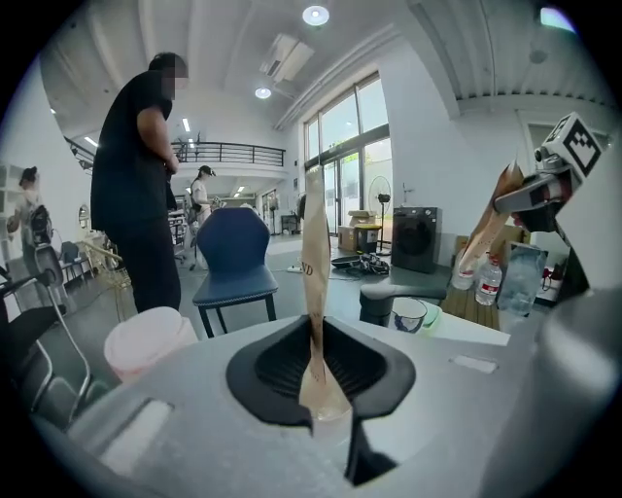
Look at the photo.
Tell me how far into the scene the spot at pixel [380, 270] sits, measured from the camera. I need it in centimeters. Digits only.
177

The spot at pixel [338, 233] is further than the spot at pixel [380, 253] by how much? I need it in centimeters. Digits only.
52

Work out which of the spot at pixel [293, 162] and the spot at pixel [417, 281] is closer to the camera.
spot at pixel [417, 281]

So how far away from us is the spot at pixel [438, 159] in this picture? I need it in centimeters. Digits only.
175

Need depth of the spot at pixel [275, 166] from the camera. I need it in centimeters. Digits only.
563

